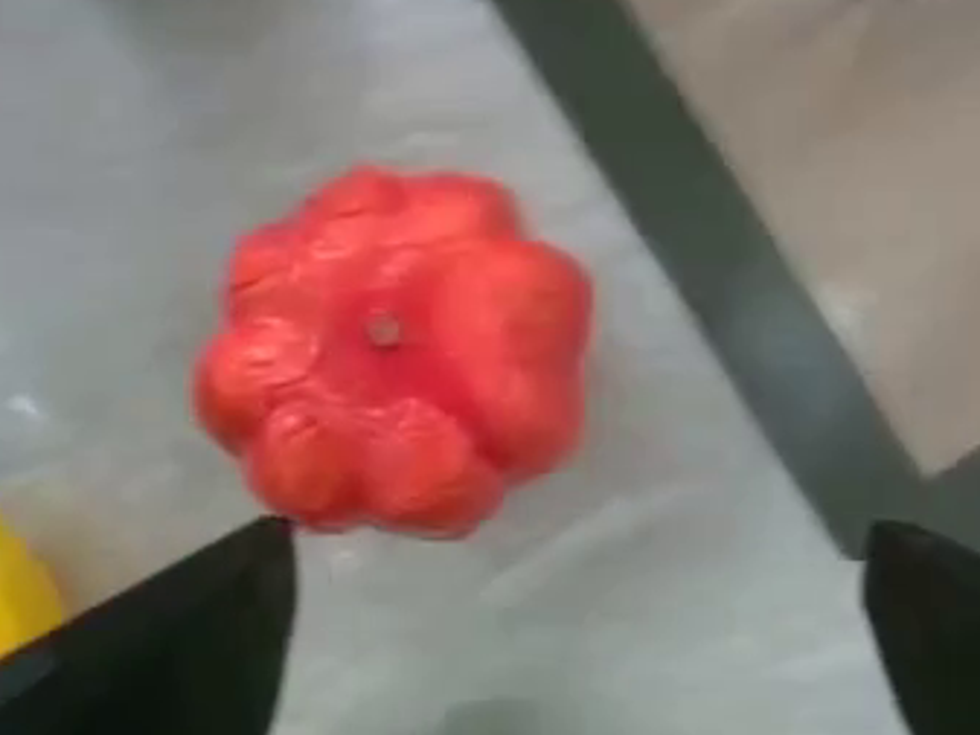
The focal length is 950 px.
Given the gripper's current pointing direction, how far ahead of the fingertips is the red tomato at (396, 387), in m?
About 0.058 m along the axis.
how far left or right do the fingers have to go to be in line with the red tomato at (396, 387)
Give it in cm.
About 2.8 cm to the left.
